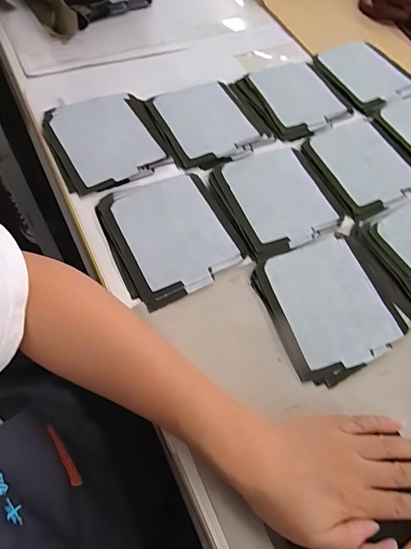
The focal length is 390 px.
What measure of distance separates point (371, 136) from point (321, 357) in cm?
34.5

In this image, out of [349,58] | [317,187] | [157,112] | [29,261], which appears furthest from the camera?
[349,58]

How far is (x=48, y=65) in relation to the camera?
55.9 cm

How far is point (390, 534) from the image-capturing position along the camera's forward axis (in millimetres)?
295

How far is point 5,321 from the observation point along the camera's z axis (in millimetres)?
272

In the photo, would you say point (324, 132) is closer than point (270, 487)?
No

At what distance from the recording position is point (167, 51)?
2.012 ft

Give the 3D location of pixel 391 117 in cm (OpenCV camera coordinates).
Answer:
(27.5, -23.2, 57.1)

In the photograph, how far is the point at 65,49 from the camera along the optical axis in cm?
57.8

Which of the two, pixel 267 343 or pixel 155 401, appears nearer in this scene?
pixel 155 401

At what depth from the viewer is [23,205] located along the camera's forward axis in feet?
3.53

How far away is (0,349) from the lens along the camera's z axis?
0.27m

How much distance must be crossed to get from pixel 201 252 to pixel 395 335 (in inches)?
8.61

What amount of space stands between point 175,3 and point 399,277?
23.32 inches

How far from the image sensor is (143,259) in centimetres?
40.7

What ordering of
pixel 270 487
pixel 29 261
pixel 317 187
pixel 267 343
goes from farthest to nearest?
pixel 317 187 → pixel 267 343 → pixel 29 261 → pixel 270 487

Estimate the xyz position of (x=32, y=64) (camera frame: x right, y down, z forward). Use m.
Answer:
(-0.247, -0.299, 0.552)

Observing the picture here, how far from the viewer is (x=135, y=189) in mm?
468

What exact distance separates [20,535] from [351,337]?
0.32 metres

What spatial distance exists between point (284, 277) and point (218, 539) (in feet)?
0.81

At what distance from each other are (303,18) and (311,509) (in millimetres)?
791

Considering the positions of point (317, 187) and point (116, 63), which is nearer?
point (317, 187)

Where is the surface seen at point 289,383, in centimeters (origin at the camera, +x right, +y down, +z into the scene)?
(8.1, 10.5, 37.3)
